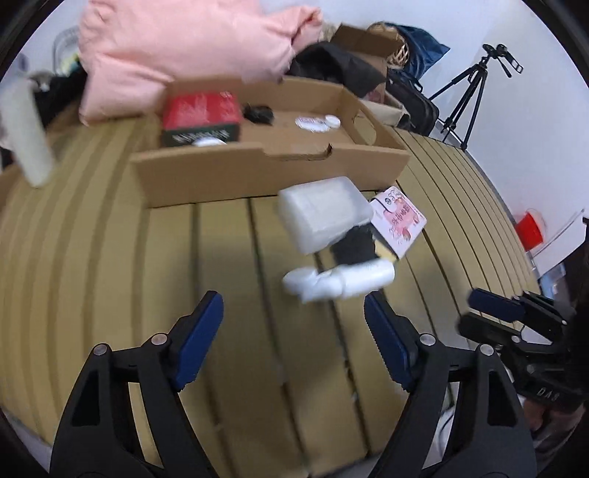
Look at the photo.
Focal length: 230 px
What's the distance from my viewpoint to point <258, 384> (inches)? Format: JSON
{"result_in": 6}
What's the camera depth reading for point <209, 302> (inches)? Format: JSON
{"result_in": 4}
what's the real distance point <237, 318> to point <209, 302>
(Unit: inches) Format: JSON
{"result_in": 3}
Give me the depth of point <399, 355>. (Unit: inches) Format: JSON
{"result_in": 3}
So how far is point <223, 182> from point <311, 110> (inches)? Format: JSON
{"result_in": 10}
